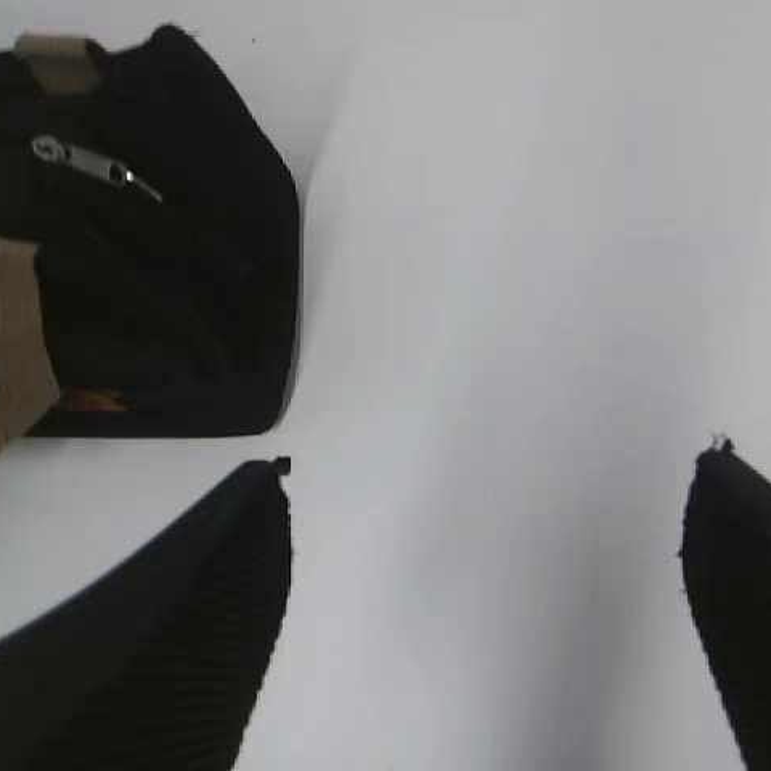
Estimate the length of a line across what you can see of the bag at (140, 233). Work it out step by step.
Physical span ≈ 19.0 cm
Edge pixels: (140, 47), (140, 436)
Span in pixels = 436 - 47 = 389 px
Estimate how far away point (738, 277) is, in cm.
47.2
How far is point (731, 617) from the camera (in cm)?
10.3
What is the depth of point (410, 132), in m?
0.48
